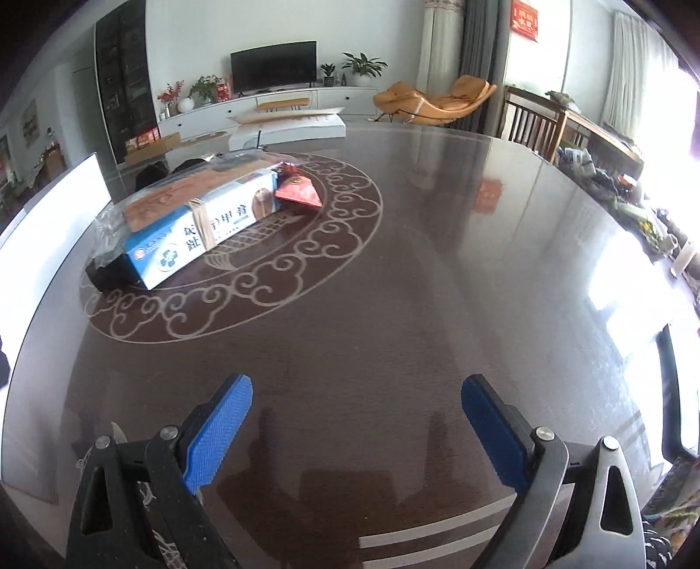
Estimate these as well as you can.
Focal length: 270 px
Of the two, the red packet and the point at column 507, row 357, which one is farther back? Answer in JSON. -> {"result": "red packet"}
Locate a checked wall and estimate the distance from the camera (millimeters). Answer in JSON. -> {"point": null, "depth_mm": null}
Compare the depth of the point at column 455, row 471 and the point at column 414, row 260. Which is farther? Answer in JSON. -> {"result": "point at column 414, row 260"}
